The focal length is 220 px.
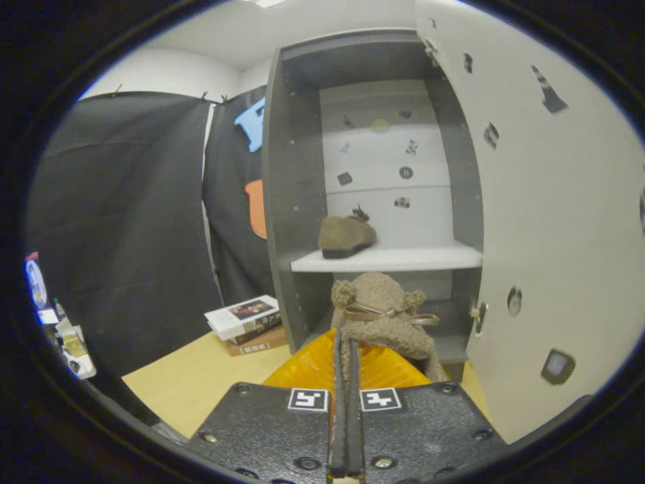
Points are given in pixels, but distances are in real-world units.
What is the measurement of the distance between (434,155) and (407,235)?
0.904ft

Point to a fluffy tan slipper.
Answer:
(383,316)

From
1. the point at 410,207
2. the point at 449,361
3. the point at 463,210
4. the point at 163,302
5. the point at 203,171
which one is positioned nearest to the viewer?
the point at 449,361

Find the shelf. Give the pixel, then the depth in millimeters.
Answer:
(396,259), 364 millimeters

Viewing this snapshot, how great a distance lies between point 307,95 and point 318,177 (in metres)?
0.303

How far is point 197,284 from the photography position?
0.939 m

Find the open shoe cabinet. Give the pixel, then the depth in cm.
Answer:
(295, 202), 43.1 cm

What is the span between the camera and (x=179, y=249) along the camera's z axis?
0.873 m

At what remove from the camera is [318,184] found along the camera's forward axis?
541 mm

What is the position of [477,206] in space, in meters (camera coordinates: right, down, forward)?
(0.290, -0.079, 0.327)

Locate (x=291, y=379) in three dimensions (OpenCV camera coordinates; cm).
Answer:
(-1.7, 7.6, 8.3)

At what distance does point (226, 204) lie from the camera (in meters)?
0.977

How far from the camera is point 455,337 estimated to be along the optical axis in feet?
1.104

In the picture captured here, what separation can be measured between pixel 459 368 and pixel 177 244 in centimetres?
116.4

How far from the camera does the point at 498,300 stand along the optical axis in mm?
205

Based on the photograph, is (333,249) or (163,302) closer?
(333,249)

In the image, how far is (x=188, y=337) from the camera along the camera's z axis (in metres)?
0.821

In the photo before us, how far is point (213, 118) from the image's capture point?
95.9 centimetres

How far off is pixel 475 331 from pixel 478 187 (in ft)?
0.956
